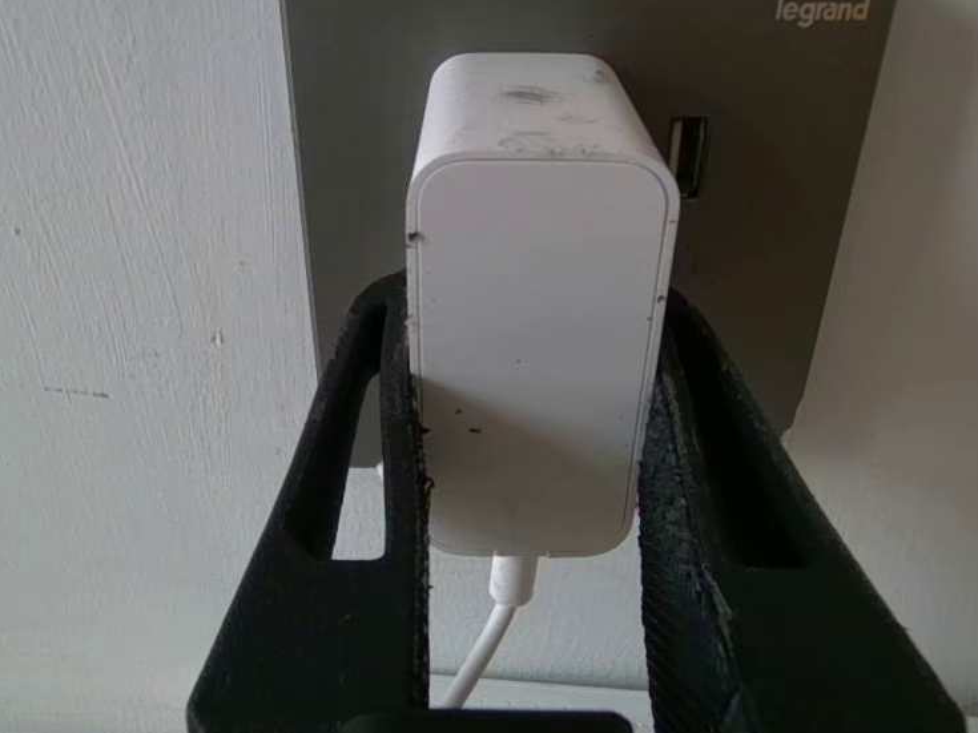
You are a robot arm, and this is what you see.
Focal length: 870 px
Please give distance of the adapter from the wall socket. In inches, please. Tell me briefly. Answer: The distance is about 2.3 inches.
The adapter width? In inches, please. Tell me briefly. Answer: 1.2 inches
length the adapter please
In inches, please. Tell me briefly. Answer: Approximately 2.8 inches.
